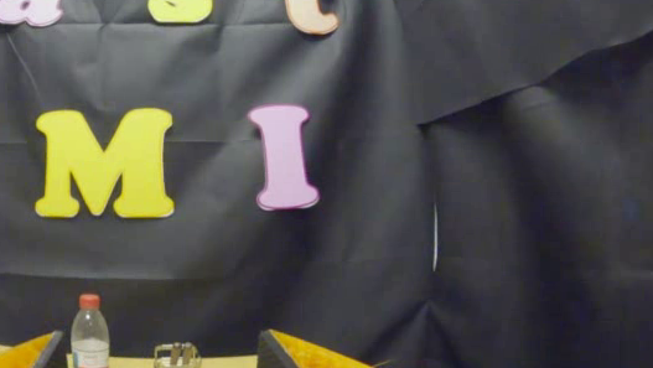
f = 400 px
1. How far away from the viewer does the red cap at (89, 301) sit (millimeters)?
about 500 mm
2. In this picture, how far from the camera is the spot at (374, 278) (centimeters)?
about 104.0 cm
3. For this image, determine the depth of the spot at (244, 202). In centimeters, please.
about 96.5 cm
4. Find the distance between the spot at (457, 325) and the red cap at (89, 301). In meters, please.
about 0.859 m
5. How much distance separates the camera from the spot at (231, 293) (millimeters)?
about 929 mm
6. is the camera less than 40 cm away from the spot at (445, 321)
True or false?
false
